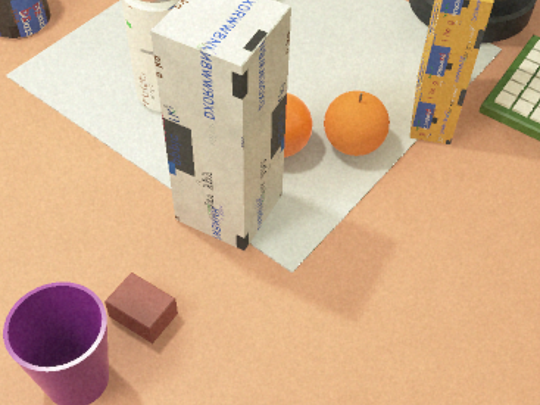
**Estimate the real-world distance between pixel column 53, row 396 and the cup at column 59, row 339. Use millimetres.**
~45 mm

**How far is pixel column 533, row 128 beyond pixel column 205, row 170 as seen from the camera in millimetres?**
~140 mm

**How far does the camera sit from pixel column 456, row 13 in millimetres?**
~620 mm

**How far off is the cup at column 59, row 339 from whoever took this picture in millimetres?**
~583 mm

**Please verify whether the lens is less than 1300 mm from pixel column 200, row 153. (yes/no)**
yes

